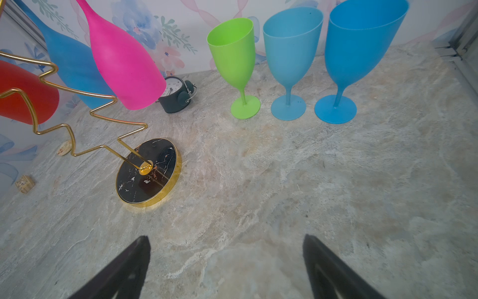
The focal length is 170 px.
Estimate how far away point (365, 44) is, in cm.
20.9
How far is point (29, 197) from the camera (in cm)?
46.7
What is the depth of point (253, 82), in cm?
45.8
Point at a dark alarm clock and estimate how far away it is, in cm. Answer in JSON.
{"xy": [176, 97], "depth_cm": 44.4}
